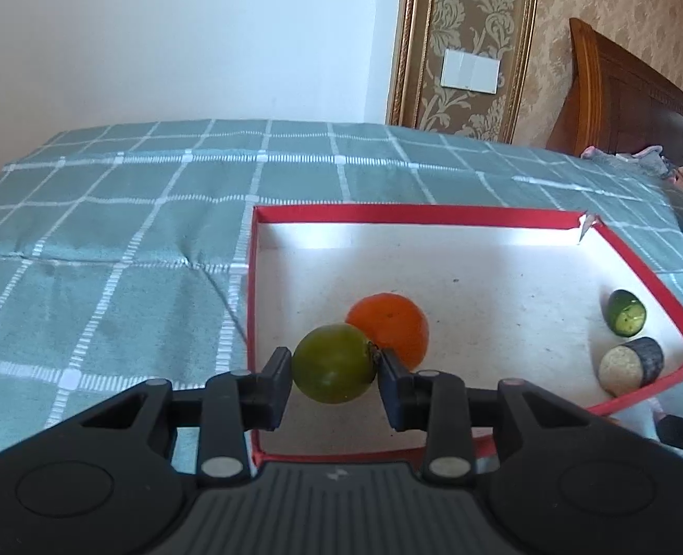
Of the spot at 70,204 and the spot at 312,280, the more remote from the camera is the spot at 70,204.
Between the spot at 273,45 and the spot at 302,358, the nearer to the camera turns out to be the spot at 302,358.
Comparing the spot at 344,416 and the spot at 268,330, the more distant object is the spot at 268,330.
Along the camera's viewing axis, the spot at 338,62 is seven hundred fifty-two millimetres out.
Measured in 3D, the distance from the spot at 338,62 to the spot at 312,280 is six hundred eighty-three millimetres.
